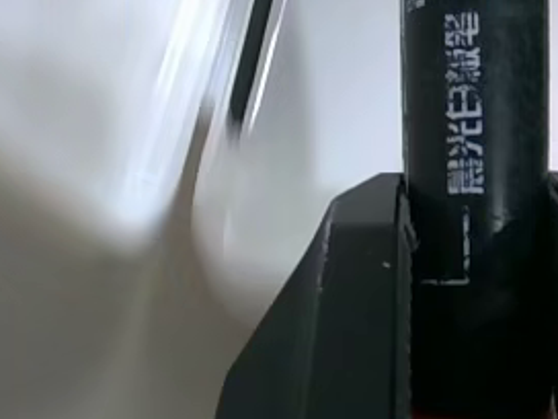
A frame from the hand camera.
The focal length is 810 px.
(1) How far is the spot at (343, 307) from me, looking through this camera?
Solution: around 6.8 cm
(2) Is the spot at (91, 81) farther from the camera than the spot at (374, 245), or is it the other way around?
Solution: the spot at (91, 81)
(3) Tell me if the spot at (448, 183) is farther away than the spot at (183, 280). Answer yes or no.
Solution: no
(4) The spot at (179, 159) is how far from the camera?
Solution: around 15.8 cm
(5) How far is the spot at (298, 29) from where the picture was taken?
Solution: around 16.3 cm
